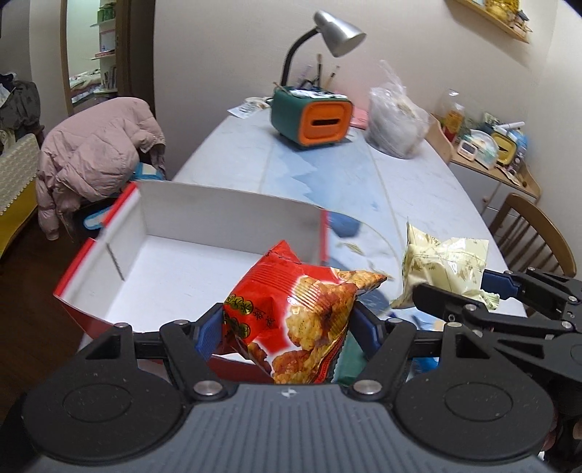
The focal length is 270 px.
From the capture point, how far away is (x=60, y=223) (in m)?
0.83

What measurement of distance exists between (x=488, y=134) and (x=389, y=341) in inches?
49.92

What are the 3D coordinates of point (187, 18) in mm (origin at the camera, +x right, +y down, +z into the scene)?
(-421, -942, 792)

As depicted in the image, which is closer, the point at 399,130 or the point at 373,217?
the point at 373,217

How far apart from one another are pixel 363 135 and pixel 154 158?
0.85 metres

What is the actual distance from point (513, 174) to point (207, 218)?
50.77 inches

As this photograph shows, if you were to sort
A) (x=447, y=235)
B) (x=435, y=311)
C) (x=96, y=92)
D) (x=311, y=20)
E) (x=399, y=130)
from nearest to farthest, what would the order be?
(x=435, y=311) → (x=447, y=235) → (x=399, y=130) → (x=311, y=20) → (x=96, y=92)

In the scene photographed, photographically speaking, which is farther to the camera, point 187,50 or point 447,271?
point 187,50

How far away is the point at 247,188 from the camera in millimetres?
539

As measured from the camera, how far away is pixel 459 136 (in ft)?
2.90

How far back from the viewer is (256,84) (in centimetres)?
101.4

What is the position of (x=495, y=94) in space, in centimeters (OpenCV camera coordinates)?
(97.4, -69.6, 85.3)

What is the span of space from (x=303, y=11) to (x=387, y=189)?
0.80 m

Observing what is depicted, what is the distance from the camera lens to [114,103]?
0.79 meters

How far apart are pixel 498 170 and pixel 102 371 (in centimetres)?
131.2

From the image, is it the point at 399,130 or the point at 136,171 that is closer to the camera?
the point at 399,130

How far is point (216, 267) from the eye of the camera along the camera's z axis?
1.278 feet

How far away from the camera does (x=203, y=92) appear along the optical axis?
104.5 cm

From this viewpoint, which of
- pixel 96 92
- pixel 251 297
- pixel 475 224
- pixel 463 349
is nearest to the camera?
pixel 463 349

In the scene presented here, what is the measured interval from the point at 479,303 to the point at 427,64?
45.88 inches

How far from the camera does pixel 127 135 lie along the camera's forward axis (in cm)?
85.1

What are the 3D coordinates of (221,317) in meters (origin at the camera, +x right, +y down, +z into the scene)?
(-0.033, 0.037, 0.128)

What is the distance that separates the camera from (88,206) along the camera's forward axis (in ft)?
2.68
